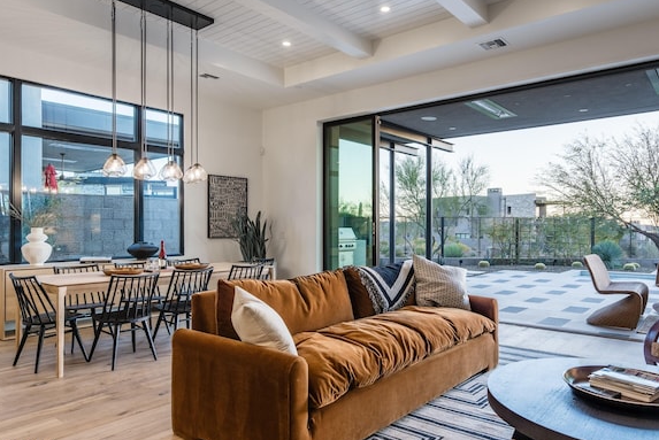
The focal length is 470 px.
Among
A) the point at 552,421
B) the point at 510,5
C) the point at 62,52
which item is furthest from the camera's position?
the point at 62,52

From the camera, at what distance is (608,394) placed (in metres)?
1.93

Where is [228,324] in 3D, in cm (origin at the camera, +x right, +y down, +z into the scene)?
(-54, 56, 253)

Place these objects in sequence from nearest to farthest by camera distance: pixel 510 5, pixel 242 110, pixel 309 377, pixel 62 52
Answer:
1. pixel 309 377
2. pixel 510 5
3. pixel 62 52
4. pixel 242 110

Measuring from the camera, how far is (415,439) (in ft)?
8.09

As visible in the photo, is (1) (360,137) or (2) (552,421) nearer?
(2) (552,421)

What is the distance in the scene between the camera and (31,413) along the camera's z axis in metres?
2.90

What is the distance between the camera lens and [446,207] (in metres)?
8.88

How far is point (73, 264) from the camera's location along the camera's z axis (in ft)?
16.4

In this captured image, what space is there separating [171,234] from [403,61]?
3.64 meters

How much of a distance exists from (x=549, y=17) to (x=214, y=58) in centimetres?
337

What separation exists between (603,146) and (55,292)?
710 centimetres

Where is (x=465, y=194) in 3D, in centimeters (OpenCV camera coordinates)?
(258, -48, 888)

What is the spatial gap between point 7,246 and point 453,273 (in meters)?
4.52

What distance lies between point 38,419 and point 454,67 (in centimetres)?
481

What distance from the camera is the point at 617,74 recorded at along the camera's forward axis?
4330 mm

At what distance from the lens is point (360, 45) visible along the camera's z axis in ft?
16.3

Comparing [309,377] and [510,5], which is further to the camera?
[510,5]

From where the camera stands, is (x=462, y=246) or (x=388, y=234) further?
(x=462, y=246)

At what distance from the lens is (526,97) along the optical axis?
583 cm

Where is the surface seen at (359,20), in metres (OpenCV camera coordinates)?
(0.29, -1.94, 4.58)

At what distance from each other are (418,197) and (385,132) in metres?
1.43

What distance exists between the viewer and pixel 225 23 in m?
4.67
